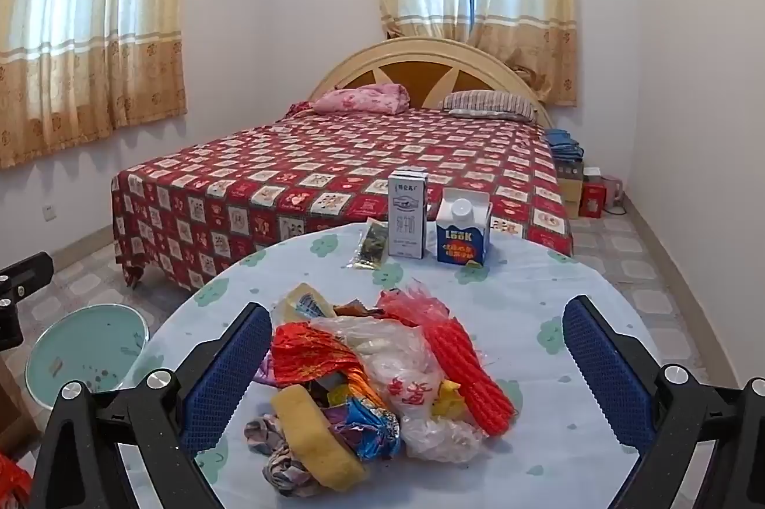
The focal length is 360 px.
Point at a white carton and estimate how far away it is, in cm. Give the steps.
Position in the image: (410, 180)
Endpoints: (406, 256), (408, 167)
Size in the image = √((408 - 406)² + (256 - 167)²) = 89 px
Actual size ≈ 14.0 cm
Depth = focal length × actual size / size in the image = 360 × 14.0 / 89 = 56.6 cm
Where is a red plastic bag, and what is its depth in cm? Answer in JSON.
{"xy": [413, 307], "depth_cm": 33.3}
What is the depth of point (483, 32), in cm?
241.5
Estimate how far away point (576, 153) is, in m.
2.12
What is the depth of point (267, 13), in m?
2.82
